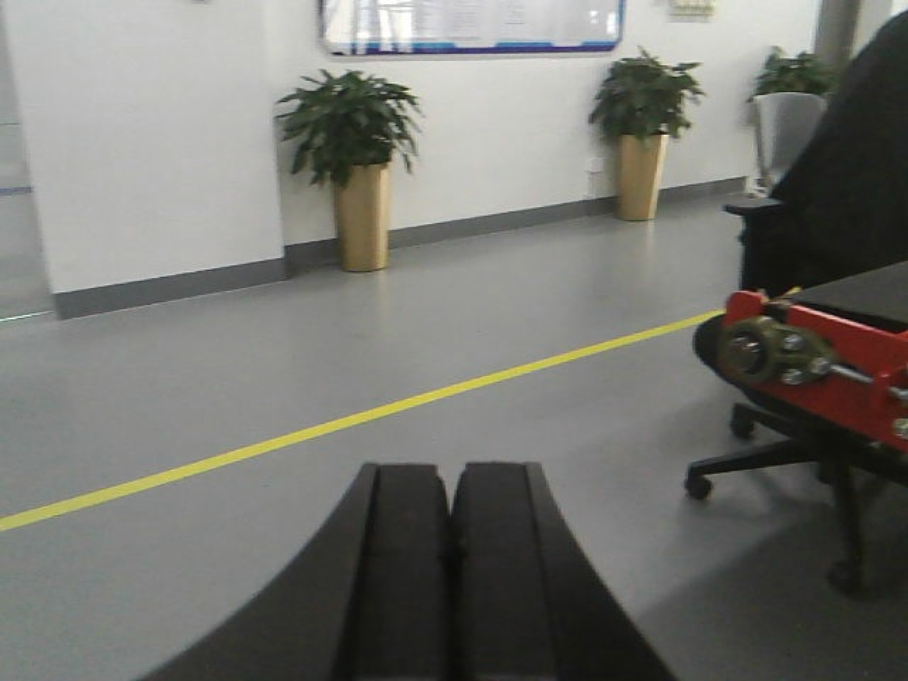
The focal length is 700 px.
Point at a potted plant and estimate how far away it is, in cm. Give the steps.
Pixel: (351, 121)
Edge pixels: (342, 267), (350, 71)
Apparent size = sqrt((350 - 342)^2 + (267 - 71)^2) = 196 px
Actual size ≈ 96.4 cm
Distance = focal length * actual size / apparent size = 700 * 96.4 / 196 = 344.3 cm
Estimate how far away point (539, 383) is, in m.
2.324
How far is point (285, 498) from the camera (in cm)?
174.3
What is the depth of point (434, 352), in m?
2.597
